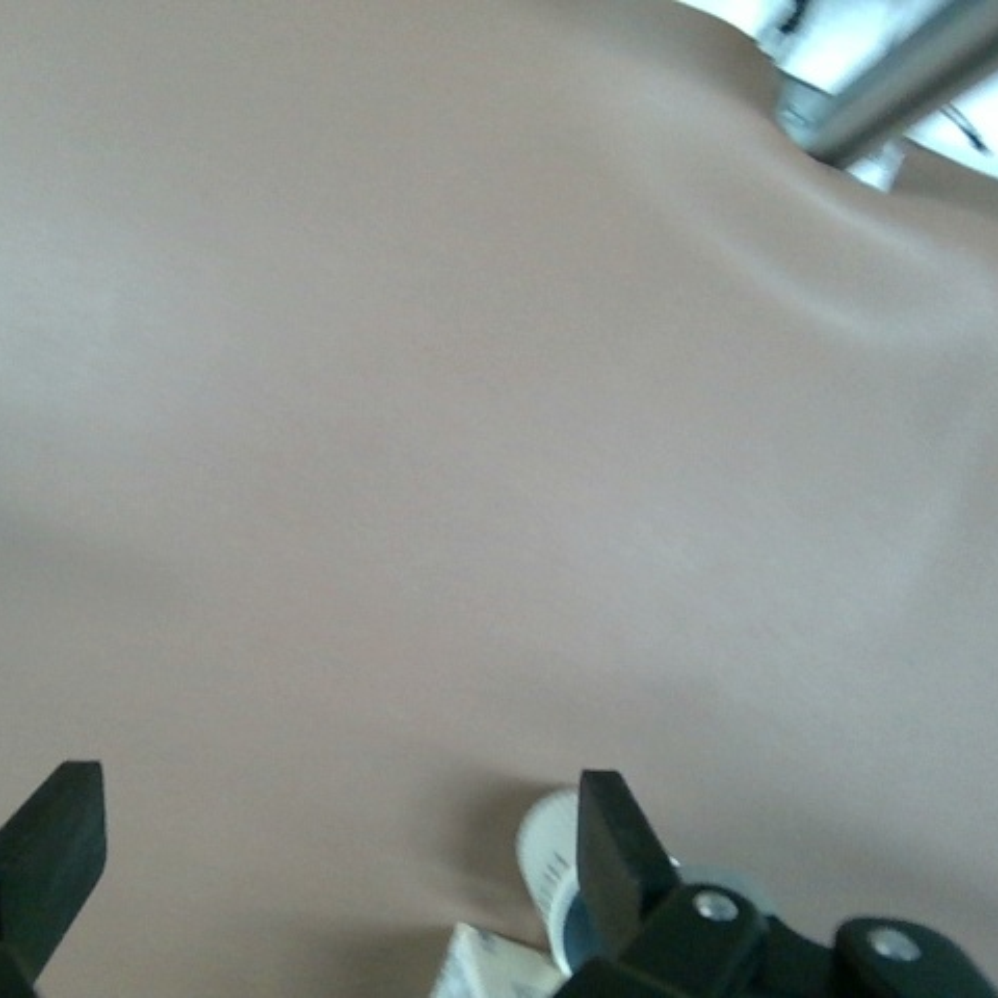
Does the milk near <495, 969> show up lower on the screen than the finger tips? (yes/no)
yes
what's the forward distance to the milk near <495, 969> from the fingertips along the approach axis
31.7 centimeters
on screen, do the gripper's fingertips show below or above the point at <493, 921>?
above
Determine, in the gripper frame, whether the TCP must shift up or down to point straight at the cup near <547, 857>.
down
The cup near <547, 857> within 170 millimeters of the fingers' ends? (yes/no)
no
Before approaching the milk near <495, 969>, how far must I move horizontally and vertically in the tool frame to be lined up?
right: 7.4 centimeters, down: 25.6 centimeters
